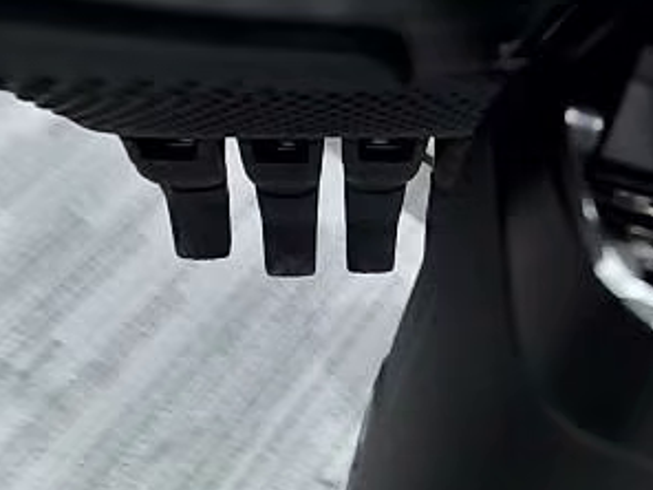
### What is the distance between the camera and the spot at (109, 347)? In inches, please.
Its depth is about 23.8 inches.

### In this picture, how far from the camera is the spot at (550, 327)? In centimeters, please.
Maybe 6.5 centimeters.

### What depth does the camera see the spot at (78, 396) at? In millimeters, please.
Close to 592 millimeters.

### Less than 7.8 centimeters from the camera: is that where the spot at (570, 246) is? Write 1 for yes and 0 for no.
1

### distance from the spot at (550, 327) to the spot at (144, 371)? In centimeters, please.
About 57.6 centimeters, straight-line.

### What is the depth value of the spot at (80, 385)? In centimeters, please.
59.5 centimeters.

